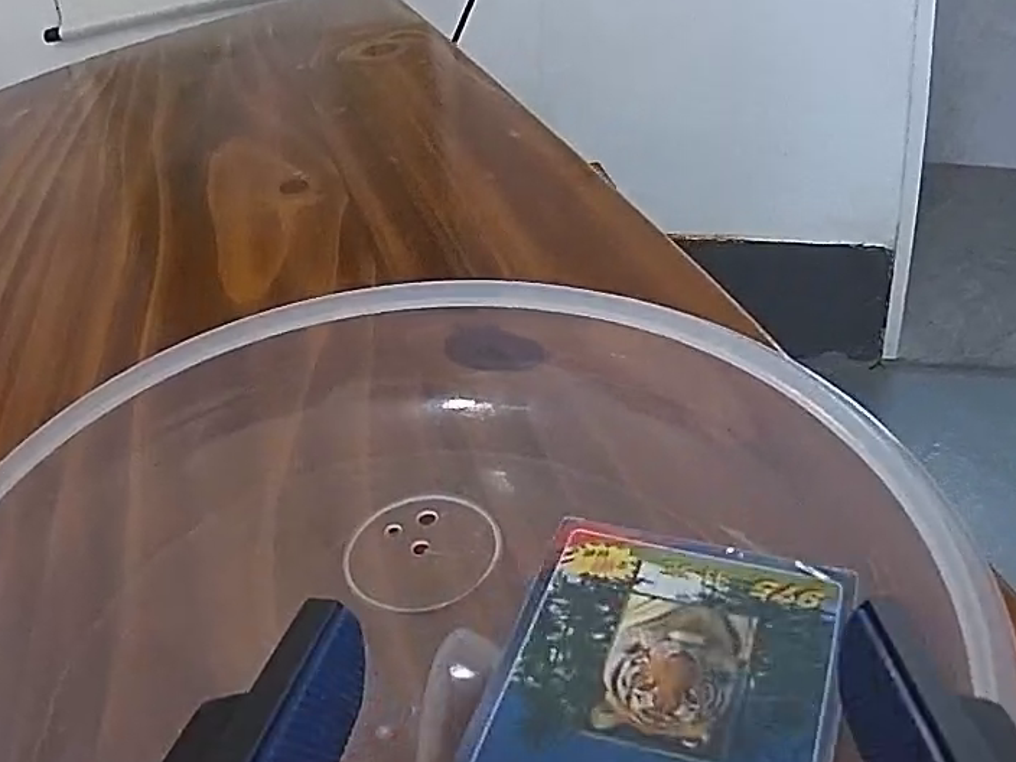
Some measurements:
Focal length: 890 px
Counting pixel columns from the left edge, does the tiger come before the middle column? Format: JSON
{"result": "no"}
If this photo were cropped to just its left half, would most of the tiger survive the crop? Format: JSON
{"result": "no"}
